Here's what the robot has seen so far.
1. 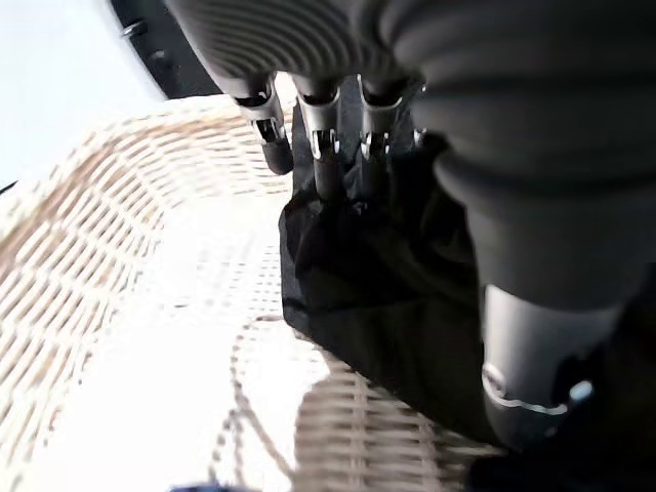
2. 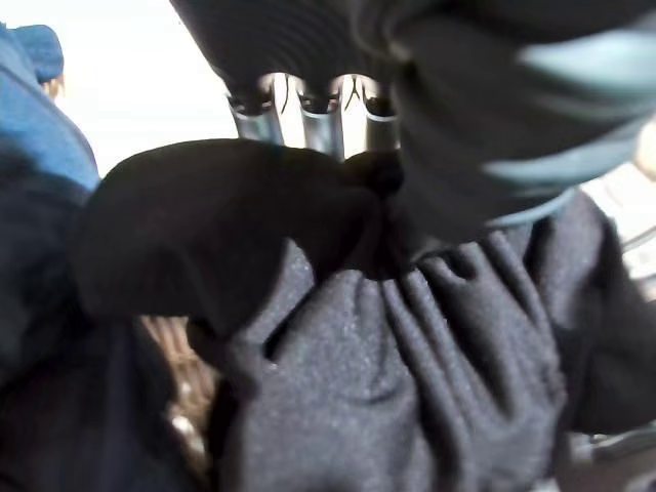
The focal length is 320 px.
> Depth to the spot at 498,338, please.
8.0 centimetres
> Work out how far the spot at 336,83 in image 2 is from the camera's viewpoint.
9.5 centimetres
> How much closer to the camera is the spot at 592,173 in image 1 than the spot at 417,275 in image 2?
3.6 centimetres
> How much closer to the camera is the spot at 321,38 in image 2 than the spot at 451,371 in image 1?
6.5 centimetres
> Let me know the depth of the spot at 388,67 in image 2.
7.2 centimetres
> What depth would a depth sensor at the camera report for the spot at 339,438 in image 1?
13.5 centimetres
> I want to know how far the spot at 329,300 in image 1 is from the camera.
16.5 centimetres
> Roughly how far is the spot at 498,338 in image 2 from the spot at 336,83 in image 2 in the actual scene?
8.4 centimetres
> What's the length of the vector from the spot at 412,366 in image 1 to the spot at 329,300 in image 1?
5.2 centimetres
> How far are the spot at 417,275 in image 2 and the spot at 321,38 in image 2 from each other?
5.8 centimetres
